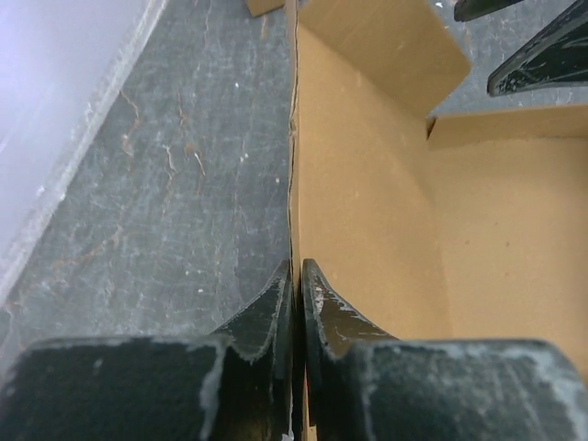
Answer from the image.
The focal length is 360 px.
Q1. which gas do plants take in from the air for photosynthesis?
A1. carbon dioxide

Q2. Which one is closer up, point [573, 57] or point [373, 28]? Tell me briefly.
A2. Going with point [573, 57].

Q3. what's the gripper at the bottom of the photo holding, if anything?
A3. it's pinching the edge of a piece of brown cardboard.

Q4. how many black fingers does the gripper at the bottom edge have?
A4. two

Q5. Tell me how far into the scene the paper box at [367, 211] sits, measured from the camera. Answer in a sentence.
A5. I'd estimate 23.1 cm.

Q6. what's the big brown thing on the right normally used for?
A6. packing, storing or shipping stuff

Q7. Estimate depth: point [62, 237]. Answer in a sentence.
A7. Its depth is about 43.5 cm.

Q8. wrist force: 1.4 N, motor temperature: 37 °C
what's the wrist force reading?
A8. 1.4 N

